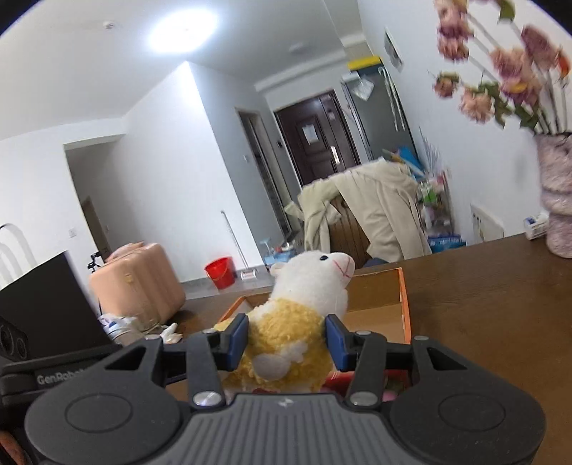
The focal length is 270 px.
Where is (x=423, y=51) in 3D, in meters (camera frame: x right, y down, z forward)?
(0.708, -1.076, 0.930)

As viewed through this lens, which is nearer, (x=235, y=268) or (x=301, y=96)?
(x=235, y=268)

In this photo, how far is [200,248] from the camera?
322.5 centimetres

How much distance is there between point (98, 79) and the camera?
169.0 cm

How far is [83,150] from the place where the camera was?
2929mm

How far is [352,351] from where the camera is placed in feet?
0.310

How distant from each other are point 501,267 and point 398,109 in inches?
102.31

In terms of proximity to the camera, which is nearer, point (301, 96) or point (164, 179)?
point (164, 179)

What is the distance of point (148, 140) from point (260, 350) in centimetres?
355.7

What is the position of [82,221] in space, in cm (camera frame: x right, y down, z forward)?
(-224.0, -40.1, 225.2)

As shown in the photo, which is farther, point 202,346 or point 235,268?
point 235,268

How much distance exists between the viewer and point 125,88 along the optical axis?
217.3cm

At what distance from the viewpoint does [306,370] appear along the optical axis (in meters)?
0.123

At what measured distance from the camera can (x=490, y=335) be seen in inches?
10.88

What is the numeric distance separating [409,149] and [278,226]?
199.2cm

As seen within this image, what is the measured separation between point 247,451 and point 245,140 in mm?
3618

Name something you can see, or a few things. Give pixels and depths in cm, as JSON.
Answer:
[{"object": "brown bench", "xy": [493, 307], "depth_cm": 31.8}, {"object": "plush sheep", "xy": [297, 322], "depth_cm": 12.7}]

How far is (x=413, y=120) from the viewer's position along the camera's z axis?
6.534 ft
